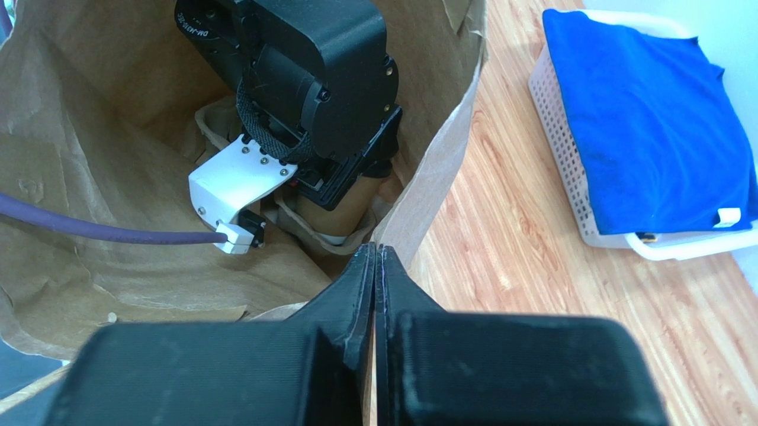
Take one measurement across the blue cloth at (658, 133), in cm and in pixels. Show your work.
Real size ≈ 28.5 cm
Endpoints: (631, 28), (684, 231)
Apparent size = √((684 − 631)² + (231 − 28)²) = 210 px
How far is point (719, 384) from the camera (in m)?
0.52
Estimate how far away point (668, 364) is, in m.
0.51
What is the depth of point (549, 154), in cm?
57.0
